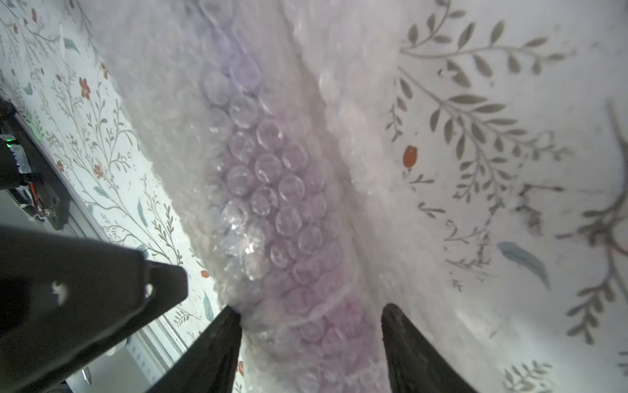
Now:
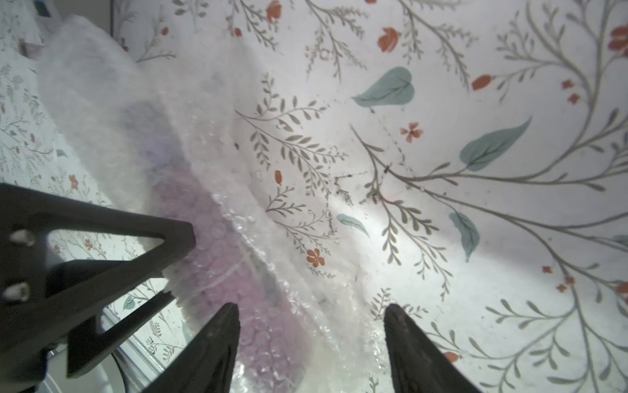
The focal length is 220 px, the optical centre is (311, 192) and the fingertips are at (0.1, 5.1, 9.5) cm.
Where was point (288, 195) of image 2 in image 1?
[419, 188]
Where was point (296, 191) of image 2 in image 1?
[437, 186]
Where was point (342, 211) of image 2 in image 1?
[513, 239]
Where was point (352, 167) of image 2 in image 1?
[572, 177]
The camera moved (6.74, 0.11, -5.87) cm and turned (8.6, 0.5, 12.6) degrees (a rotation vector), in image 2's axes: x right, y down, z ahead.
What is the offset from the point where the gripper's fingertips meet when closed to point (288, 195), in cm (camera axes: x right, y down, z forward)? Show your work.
In image 1: (419, 188)
Lens distortion: small
With the camera's turn undone = (419, 188) rotated by (-8.6, -0.5, -12.6) degrees = (417, 198)
Shift in x = 417 − 288 = 129 px
Pixels from centre = 417 − 311 = 106 px
Depth = (focal length × move right − pixels from centre × move ahead) ÷ shift = (220 × 6.74 − 106 × (-5.87)) ÷ 129 = (1482.8 − (-622.22)) ÷ 129 = 2105.02 ÷ 129 = 16.3 cm
Right of the camera = (x − centre x) × depth ÷ focal length = (288 − 311) × 16.3 ÷ 220 = -1.7 cm
Down from the camera = (y − centre y) × depth ÷ focal length = (195 − 192) × 16.3 ÷ 220 = 0.2 cm
Offset = (right, down, depth) − fingertips = (-1.7, 0.2, 16.3) − (0.1, 5.1, 9.5) = (-1.8, -4.9, 6.8) cm
Would the fingertips close on that exact spot? no
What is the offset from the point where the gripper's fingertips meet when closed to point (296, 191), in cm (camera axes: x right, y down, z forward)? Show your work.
In image 1: (437, 186)
Lens distortion: small
With the camera's turn undone = (437, 186) rotated by (-8.6, -0.5, -12.6) degrees = (433, 192)
Shift in x = 433 − 296 = 137 px
Pixels from centre = 433 − 311 = 122 px
Depth = (focal length × move right − pixels from centre × move ahead) ÷ shift = (220 × 6.74 − 122 × (-5.87)) ÷ 137 = (1482.8 − (-716.14)) ÷ 137 = 2198.94 ÷ 137 = 16.1 cm
Right of the camera = (x − centre x) × depth ÷ focal length = (296 − 311) × 16.1 ÷ 220 = -1.1 cm
Down from the camera = (y − centre y) × depth ÷ focal length = (191 − 192) × 16.1 ÷ 220 = -0.1 cm
Offset = (right, down, depth) − fingertips = (-1.1, -0.1, 16.1) − (0.1, 5.1, 9.5) = (-1.2, -5.2, 6.6) cm
Would the fingertips close on that exact spot? no
